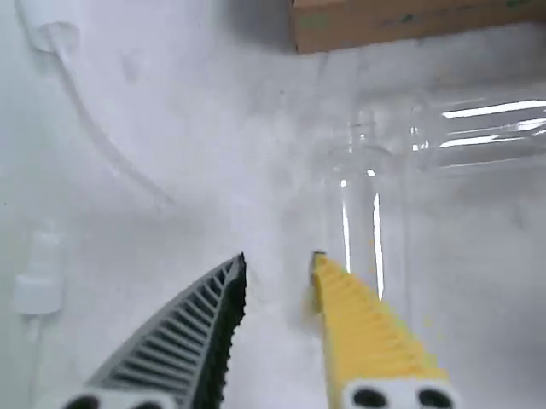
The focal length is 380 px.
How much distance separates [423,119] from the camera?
0.664ft

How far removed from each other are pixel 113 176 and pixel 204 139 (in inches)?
2.18

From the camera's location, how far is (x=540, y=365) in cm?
19.9

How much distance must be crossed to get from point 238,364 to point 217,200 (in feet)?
0.295

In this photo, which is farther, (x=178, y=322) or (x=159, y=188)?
(x=159, y=188)

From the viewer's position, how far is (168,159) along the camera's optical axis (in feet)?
0.701

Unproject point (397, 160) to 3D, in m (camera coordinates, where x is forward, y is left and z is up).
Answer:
(0.204, -0.065, 0.023)

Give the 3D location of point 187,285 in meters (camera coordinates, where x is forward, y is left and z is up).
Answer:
(0.213, 0.048, -0.044)

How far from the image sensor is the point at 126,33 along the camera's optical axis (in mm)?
215

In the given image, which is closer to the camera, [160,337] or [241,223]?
[160,337]

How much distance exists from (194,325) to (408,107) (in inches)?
6.37

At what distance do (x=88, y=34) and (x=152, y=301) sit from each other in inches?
6.05

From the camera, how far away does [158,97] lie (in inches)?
8.42

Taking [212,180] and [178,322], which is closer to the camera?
[178,322]

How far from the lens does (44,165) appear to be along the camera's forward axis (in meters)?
0.219

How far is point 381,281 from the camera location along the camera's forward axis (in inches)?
8.04

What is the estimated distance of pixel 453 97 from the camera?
201 mm

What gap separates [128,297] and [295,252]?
0.097 meters

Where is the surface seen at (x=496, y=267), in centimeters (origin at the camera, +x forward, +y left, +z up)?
(20.0, -11.5, -3.3)

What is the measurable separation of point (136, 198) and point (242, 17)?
4.55 inches

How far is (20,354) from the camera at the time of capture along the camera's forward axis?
0.221 m
